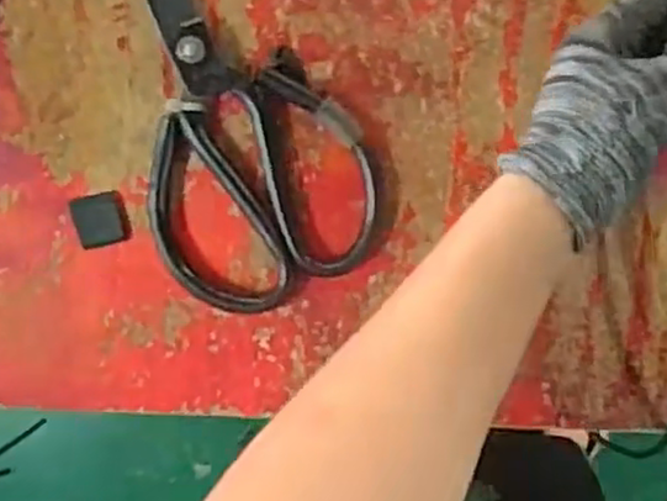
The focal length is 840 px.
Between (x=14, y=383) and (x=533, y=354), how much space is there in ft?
0.866

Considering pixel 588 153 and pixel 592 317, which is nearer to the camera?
pixel 588 153

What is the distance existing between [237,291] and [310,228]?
1.89 inches

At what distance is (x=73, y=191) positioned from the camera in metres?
0.433

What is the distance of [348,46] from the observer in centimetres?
41.0

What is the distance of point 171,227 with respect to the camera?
16.87 inches

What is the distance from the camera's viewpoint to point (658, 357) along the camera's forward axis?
418 mm

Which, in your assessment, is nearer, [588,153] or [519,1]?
[588,153]

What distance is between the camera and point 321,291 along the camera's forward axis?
426 mm

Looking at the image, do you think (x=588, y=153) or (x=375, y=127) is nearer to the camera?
(x=588, y=153)

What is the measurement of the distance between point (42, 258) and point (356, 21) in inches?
7.77

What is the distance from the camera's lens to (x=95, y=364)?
17.43 inches

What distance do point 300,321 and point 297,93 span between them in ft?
0.375

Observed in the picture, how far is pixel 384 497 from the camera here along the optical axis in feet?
0.999

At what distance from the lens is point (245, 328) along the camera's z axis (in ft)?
1.427

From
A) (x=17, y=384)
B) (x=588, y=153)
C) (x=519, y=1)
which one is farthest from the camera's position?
(x=17, y=384)

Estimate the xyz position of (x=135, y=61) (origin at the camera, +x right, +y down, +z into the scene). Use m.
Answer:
(-0.097, -0.094, 0.421)

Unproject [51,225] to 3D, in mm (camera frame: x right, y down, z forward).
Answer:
(-139, -14, 436)

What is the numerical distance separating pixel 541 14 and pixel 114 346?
27.0 cm

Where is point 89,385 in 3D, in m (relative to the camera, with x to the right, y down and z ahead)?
(-0.121, 0.066, 0.444)

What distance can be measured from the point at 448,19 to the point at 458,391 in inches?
7.31

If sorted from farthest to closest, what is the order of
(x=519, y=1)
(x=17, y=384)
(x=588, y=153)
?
1. (x=17, y=384)
2. (x=519, y=1)
3. (x=588, y=153)

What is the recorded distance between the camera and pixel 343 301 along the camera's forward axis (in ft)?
1.387
